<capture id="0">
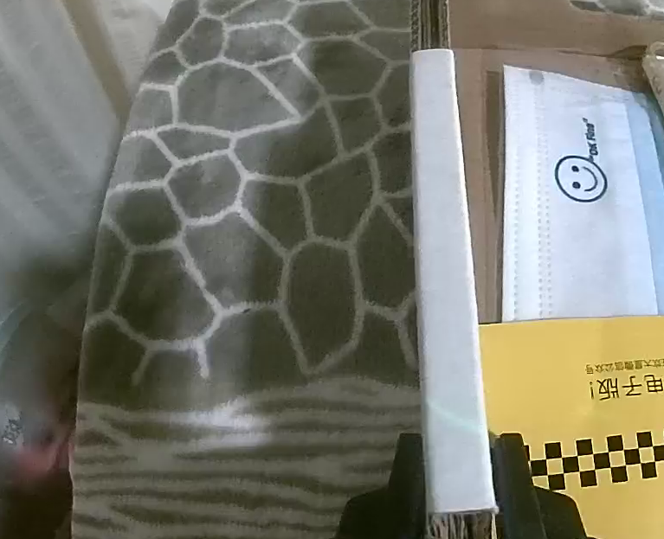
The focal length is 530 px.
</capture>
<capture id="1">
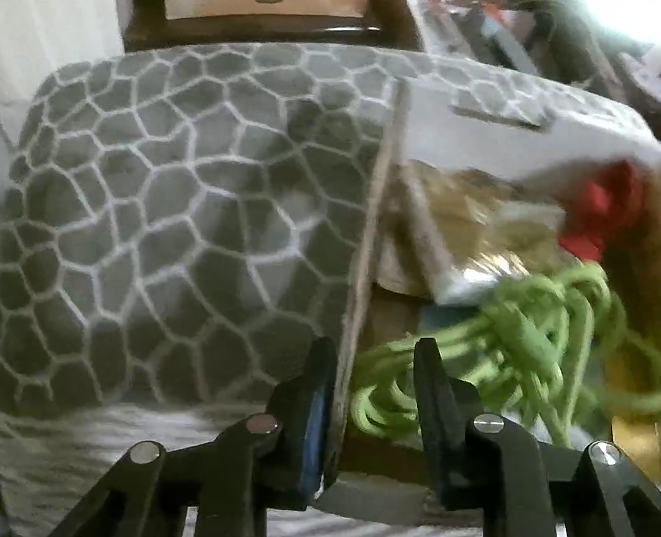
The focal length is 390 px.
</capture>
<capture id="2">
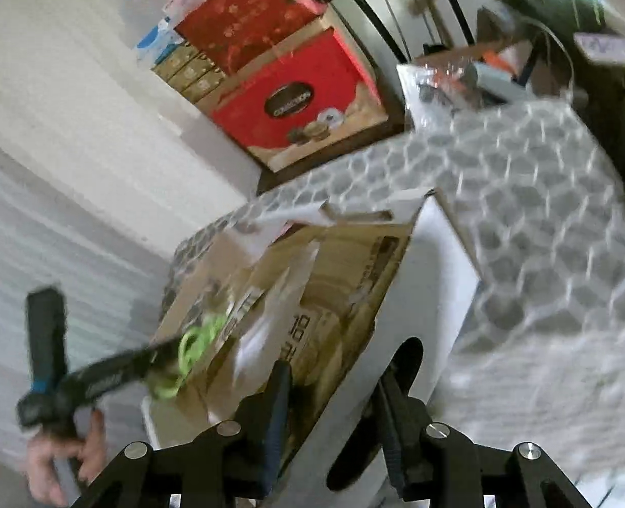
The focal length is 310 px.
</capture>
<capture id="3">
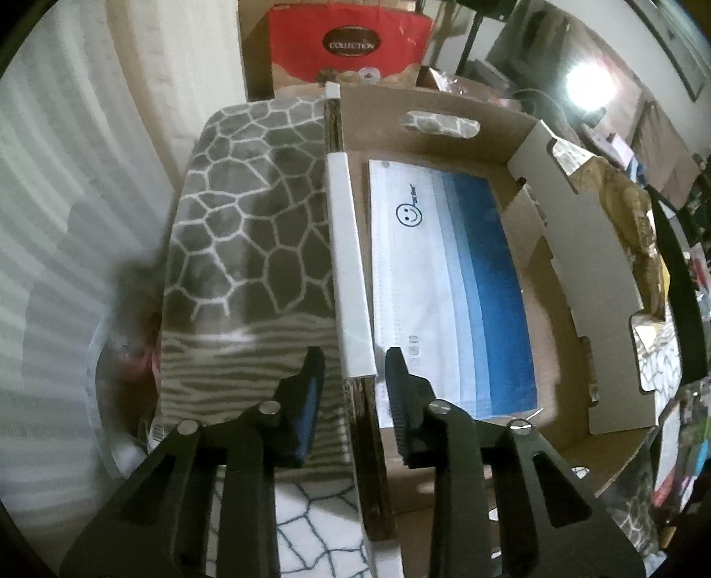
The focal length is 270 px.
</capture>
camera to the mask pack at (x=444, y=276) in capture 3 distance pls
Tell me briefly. Looks like 0.173 meters.
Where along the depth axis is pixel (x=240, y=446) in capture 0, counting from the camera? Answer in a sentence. That's 0.154 meters.
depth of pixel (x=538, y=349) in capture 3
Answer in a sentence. Pixel (x=538, y=349) in capture 3 sits about 0.159 meters away.
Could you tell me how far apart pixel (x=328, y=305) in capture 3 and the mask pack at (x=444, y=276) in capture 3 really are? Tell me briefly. About 0.078 meters.
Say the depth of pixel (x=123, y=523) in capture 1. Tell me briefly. Around 0.051 meters.
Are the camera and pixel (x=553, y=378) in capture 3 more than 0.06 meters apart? yes
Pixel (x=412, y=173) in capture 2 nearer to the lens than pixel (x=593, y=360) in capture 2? no
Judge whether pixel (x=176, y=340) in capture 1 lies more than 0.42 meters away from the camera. no
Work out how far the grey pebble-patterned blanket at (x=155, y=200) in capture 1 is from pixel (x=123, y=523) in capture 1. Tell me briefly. Somewhere around 0.168 meters.
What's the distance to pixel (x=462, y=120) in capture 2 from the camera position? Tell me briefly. Maybe 0.277 meters.
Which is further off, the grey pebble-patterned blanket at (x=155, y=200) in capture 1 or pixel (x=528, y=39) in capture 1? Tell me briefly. pixel (x=528, y=39) in capture 1
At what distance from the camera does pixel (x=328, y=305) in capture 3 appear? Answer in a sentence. The depth is 0.168 meters.
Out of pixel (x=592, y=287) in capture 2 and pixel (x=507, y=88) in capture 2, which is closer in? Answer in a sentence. Pixel (x=592, y=287) in capture 2 is the nearer one.
